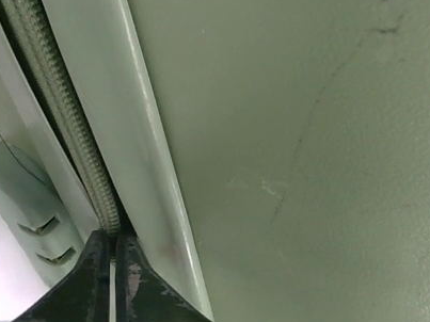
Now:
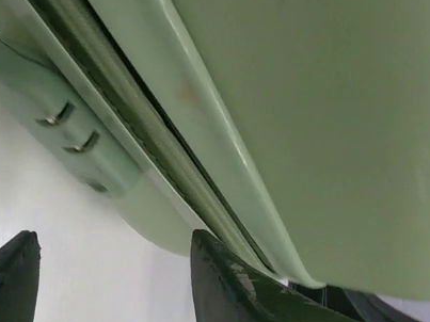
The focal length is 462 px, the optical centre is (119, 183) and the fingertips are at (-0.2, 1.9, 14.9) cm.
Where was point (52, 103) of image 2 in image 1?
[39, 216]
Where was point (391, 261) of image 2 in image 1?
out of view
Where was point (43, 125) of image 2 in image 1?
[24, 230]
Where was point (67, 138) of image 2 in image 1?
[44, 248]
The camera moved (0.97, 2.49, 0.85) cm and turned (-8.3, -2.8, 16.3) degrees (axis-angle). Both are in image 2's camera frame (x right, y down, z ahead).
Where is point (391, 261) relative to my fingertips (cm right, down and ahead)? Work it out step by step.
Same point in image 1: out of view, so can't triangulate
Depth by eye ≈ 16.0 cm
Right of the camera = (x − centre x) × depth ÷ focal length = (391 − 119) × 16.0 ÷ 462 = 9.4 cm
Down from the camera = (y − centre y) × depth ÷ focal length = (261 − 183) × 16.0 ÷ 462 = 2.7 cm
Offset = (right, down, depth) − fingertips = (9.4, 2.7, 16.0) − (-0.2, 1.9, 14.9) = (9.6, 0.8, 1.1) cm
Between the fingers? no
